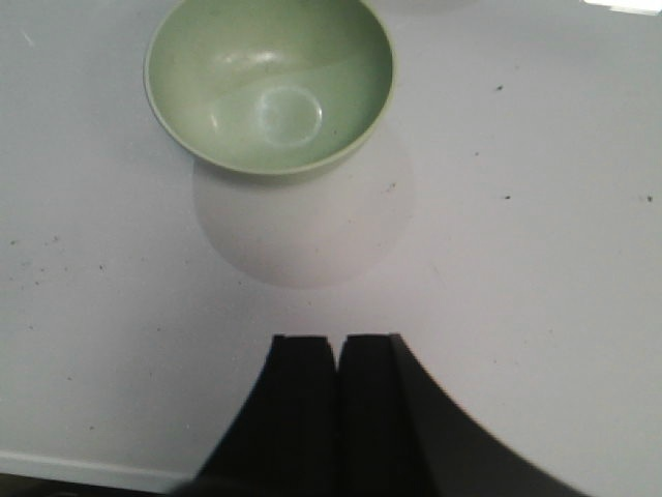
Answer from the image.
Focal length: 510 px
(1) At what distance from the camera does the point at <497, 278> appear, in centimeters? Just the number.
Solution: 30
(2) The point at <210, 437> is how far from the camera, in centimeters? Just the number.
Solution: 26
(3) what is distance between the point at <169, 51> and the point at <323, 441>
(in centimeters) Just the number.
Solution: 27
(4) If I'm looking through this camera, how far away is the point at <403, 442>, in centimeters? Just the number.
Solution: 8
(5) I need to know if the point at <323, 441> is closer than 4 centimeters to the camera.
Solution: no
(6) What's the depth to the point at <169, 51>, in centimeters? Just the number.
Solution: 30
